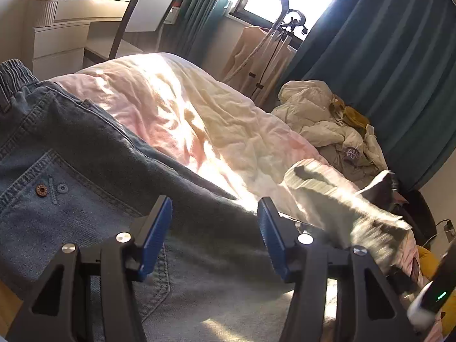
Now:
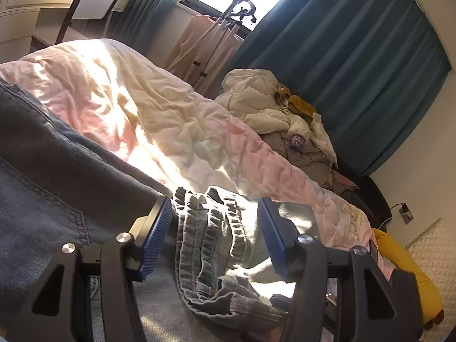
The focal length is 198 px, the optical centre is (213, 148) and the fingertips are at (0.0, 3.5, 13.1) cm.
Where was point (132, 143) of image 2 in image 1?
[201, 158]
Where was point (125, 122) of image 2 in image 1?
[193, 137]
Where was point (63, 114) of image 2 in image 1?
[132, 128]
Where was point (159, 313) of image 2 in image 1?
[222, 315]
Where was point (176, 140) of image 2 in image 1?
[241, 155]
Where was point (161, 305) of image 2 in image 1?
[225, 308]
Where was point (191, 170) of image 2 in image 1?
[256, 184]
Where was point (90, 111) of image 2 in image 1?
[158, 126]
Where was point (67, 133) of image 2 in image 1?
[142, 148]
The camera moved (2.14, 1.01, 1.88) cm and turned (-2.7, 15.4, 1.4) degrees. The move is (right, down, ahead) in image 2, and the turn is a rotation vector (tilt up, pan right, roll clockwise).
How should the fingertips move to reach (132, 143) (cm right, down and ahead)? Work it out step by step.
Match in image 1: (201, 158)
Lens distortion: too large to triangulate
Depth by eye ≈ 30.2 cm
Right of the camera ≈ -13.2 cm
Down from the camera ≈ -0.8 cm
From the fingertips = (right, down, depth) - fingertips = (-13.2, -0.8, 30.2) - (0.0, 3.5, 13.1) = (-13.2, -4.3, 17.1) cm
Between the fingers? no
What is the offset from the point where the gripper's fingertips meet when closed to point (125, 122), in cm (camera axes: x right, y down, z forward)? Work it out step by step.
Match in image 1: (193, 137)
Lens distortion: too large to triangulate
Depth by eye ≈ 31.7 cm
Right of the camera ≈ -15.2 cm
Down from the camera ≈ -4.6 cm
From the fingertips = (right, down, depth) - fingertips = (-15.2, -4.6, 31.7) - (0.0, 3.5, 13.1) = (-15.2, -8.1, 18.6) cm
Between the fingers? no
